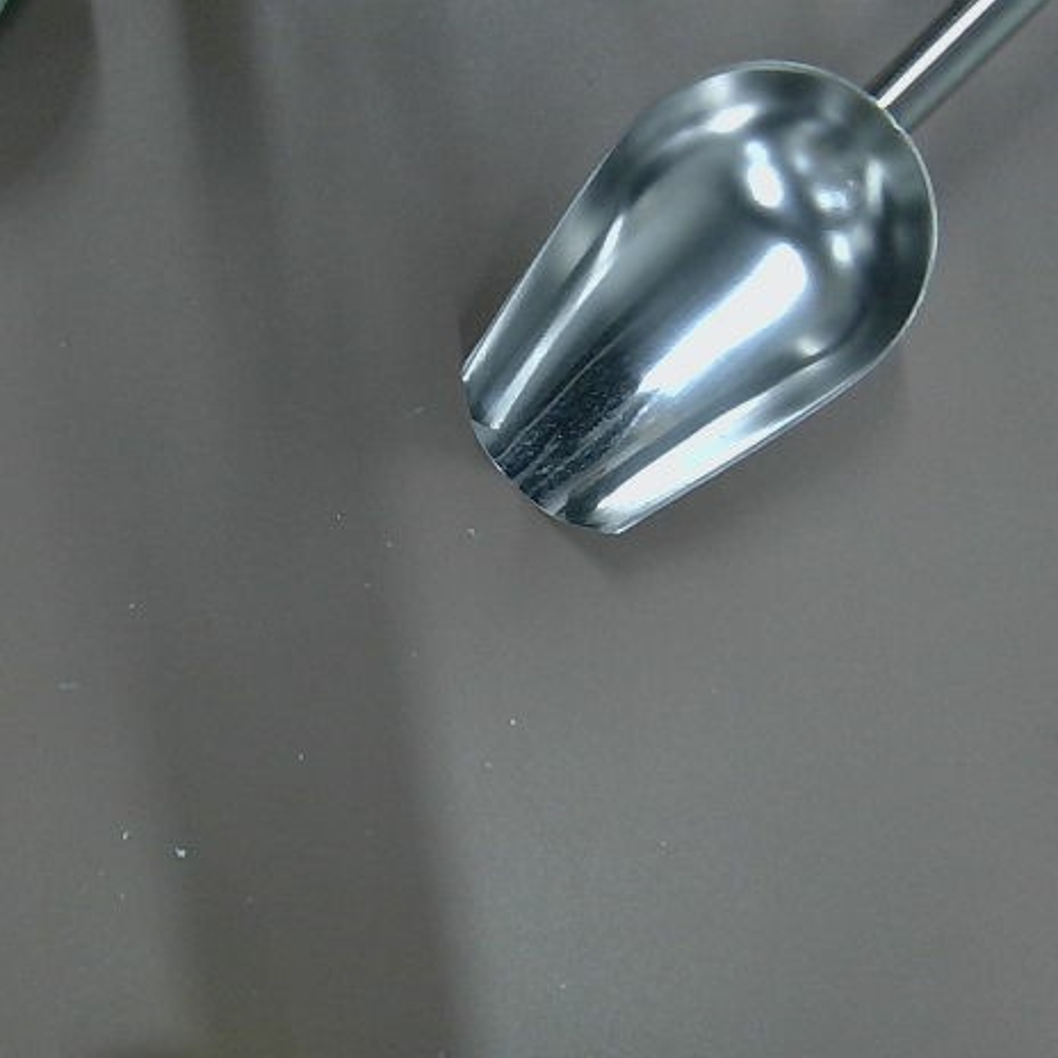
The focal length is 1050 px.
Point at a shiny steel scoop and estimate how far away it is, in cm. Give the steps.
Pixel: (728, 283)
Opposite edges: (668, 97), (903, 332)
Size in the image = sqrt((903 - 668)^2 + (332 - 97)^2) = 332 px
Actual size ≈ 9.4 cm
Distance = focal length * actual size / size in the image = 1050 * 9.4 / 332 = 29.7 cm
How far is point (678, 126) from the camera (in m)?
0.303
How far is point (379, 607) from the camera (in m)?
0.344
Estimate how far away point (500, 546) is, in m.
0.342
